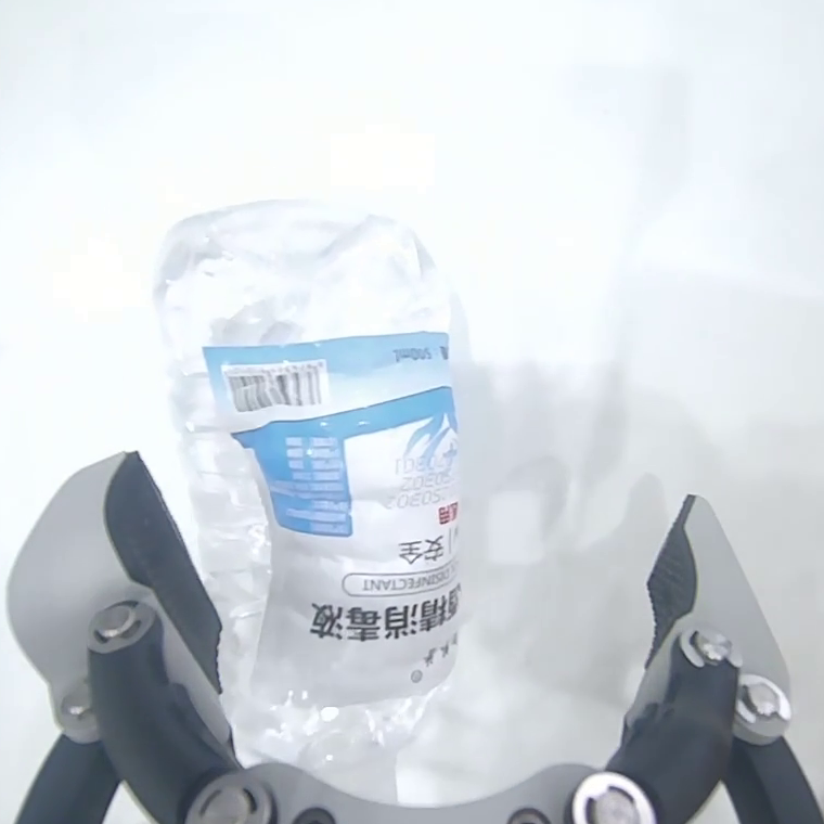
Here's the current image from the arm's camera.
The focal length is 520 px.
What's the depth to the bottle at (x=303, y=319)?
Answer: 0.108 meters
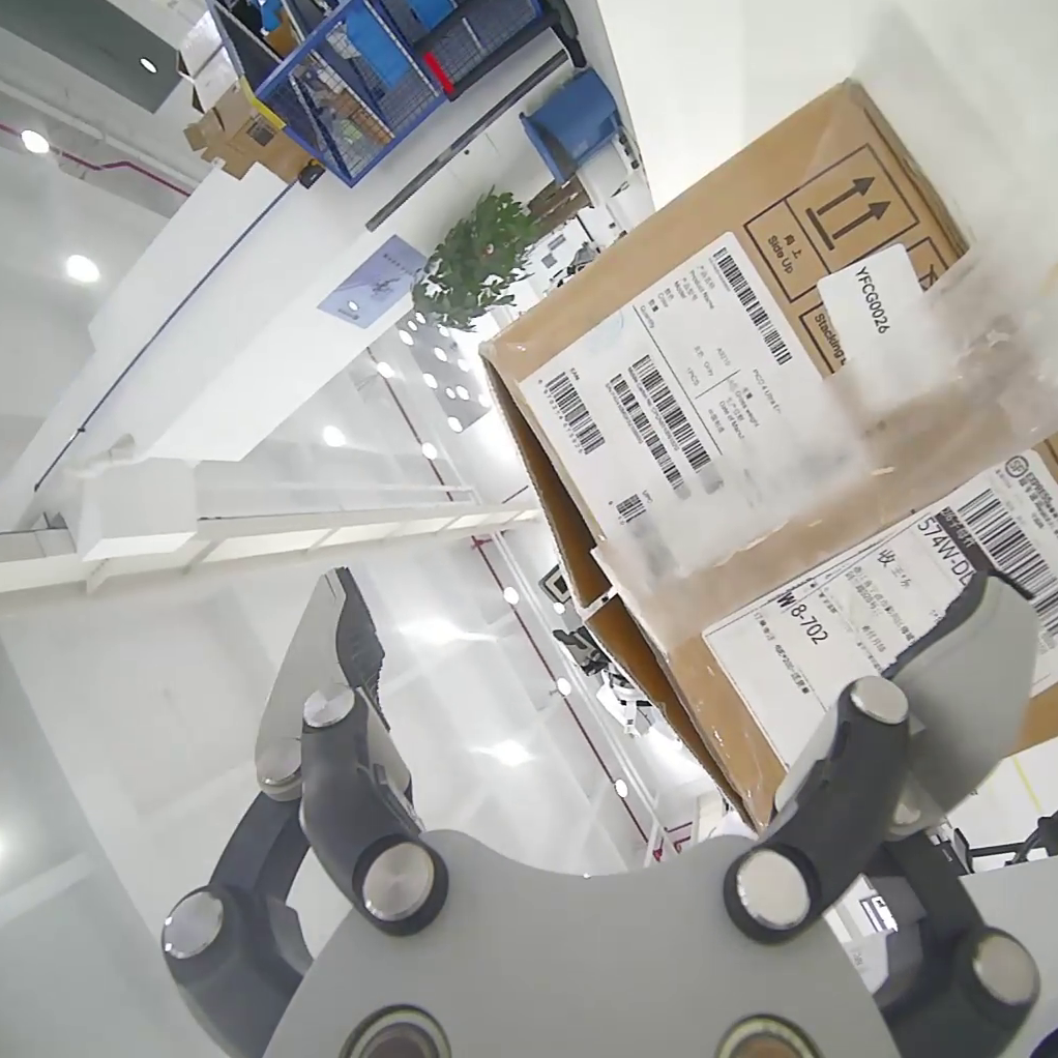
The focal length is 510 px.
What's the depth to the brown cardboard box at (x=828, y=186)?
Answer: 0.167 meters
